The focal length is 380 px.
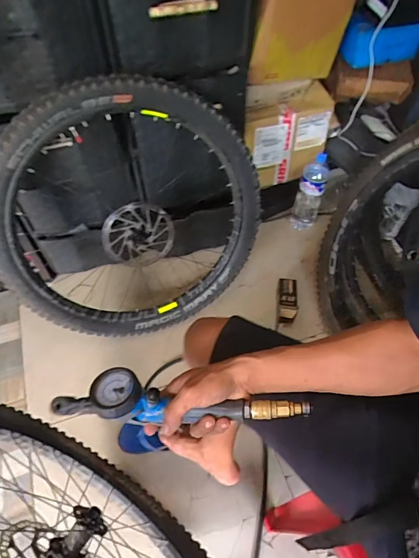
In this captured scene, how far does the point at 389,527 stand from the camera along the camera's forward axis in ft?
1.379

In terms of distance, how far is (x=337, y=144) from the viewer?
123.7 cm

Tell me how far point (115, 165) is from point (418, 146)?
787mm

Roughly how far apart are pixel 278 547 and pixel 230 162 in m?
0.920

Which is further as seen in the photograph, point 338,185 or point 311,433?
point 338,185

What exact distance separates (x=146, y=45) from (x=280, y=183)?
652mm

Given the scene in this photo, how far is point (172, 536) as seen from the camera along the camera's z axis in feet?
2.637

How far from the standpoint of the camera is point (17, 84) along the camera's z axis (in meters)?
0.783

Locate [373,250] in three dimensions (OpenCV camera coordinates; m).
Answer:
(0.533, -0.094, 1.226)

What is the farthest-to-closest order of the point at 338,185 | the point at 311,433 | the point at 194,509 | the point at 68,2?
the point at 338,185, the point at 194,509, the point at 68,2, the point at 311,433

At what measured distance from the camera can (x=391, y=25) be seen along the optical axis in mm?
1021

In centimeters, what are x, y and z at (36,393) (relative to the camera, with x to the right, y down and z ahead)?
(-50.8, 33.8, 110.9)

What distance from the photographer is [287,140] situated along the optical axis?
1.151 meters

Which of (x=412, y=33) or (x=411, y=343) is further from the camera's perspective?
(x=412, y=33)

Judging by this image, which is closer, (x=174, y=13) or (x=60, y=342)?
(x=174, y=13)

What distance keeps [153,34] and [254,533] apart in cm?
114.9

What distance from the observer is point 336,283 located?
3.866 ft

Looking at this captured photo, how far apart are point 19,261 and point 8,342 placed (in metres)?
0.371

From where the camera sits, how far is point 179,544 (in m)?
0.793

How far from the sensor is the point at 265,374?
47.5 cm

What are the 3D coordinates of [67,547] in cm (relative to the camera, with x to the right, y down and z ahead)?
(-21.2, 40.4, 56.6)

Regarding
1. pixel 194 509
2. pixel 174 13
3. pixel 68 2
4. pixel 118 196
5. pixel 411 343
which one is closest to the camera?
pixel 411 343

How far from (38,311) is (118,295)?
303mm
